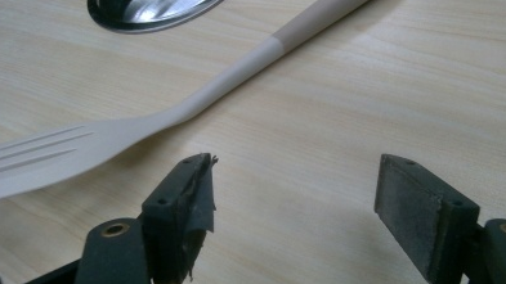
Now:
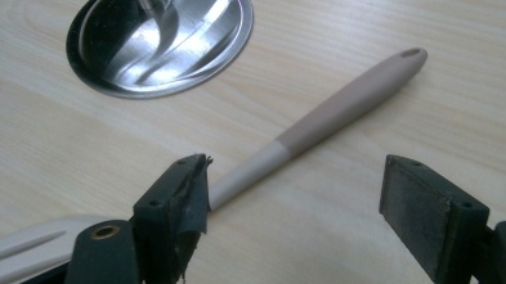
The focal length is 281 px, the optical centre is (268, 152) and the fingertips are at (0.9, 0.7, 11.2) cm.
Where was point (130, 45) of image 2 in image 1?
out of view
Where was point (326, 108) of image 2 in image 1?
[316, 7]
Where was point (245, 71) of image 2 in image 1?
out of view
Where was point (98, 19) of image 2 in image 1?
out of view
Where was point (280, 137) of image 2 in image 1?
[273, 36]
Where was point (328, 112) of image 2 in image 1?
[319, 10]
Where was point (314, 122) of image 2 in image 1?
[305, 19]
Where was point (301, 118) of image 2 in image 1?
[292, 19]
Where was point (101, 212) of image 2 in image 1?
[116, 118]
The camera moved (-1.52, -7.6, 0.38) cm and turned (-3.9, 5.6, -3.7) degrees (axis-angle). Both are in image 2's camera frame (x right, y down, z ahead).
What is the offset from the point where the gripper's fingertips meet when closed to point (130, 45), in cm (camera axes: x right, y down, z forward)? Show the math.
Match in image 1: out of view, so can't triangulate
Depth by eye ≈ 20.9 cm
Right of the camera ≈ -10.4 cm
Down from the camera ≈ -8.1 cm
From the fingertips = (right, down, depth) - fingertips = (-10.4, -8.1, 20.9) - (0.9, 0.7, 11.2) = (-11.3, -8.8, 9.7) cm
Would the fingertips close on that exact spot? no
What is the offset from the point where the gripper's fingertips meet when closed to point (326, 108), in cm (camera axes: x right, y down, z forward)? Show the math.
Match in image 1: (316, 7)
Lens distortion: small
With the camera's turn undone = (316, 7) rotated by (3.9, -5.6, 3.7) degrees = (299, -13)
Disparity in y = -13 - 108 = -121 px
Pixels from centre = -13 - 152 = -165 px
Depth = (focal length * move down - pixels from centre * move ahead) / disparity = (281 * (-7.6) - (-165) * 0.38) / (-121) = (-2135.6 - (-62.7)) / (-121) = -2072.9 / (-121) = 17.1 cm
Right of the camera = (x - centre x) * depth / focal length = (326 - 268) * 17.1 / 281 = 3.5 cm
Down from the camera = (y - centre y) * depth / focal length = (108 - 152) * 17.1 / 281 = -2.7 cm
From the fingertips = (right, down, depth) - fingertips = (3.5, -2.7, 17.1) - (0.9, 0.7, 11.2) = (2.6, -3.4, 5.9) cm
Would the fingertips close on that exact spot? no
